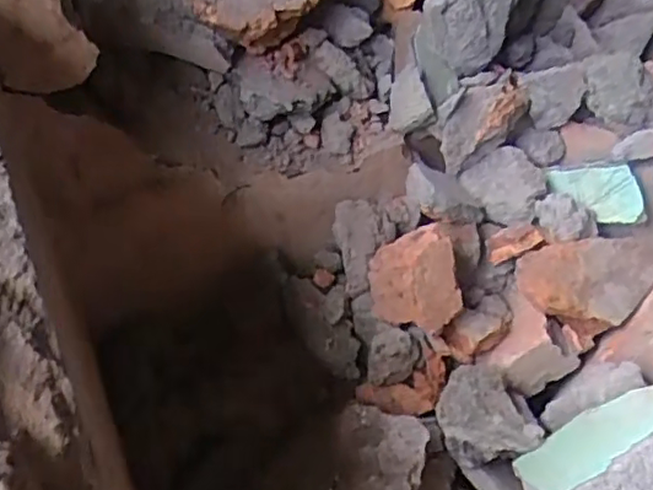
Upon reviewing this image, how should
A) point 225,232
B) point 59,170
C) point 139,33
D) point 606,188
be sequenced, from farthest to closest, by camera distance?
point 606,188 > point 225,232 > point 139,33 > point 59,170

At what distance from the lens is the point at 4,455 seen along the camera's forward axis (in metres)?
0.193

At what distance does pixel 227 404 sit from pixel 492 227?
0.804 ft

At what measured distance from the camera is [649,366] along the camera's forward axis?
481 mm

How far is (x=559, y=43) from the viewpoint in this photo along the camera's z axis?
63.8 centimetres

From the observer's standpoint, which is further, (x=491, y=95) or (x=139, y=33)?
(x=491, y=95)

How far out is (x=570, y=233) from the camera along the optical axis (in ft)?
1.680

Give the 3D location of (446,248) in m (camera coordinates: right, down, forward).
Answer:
(0.078, 0.002, 0.457)

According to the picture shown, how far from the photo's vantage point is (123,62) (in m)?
0.439

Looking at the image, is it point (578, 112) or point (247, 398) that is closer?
point (247, 398)

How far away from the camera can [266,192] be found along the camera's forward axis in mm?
488

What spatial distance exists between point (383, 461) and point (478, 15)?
0.348 metres

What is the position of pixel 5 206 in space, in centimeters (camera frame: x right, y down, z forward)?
(-11.4, -1.4, 24.1)

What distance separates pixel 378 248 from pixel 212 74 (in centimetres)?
17.3

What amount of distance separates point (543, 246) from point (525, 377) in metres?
0.094

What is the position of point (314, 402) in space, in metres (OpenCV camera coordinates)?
(-0.008, 0.107, 0.478)

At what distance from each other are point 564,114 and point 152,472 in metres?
0.418

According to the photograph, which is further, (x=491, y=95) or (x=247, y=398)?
(x=491, y=95)

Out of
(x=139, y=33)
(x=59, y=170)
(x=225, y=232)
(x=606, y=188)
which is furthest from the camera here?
(x=606, y=188)

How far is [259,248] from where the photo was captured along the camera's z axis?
1.659 ft

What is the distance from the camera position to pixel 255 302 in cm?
50.8

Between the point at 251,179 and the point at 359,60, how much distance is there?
158 mm

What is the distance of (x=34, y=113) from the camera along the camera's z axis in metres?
0.371
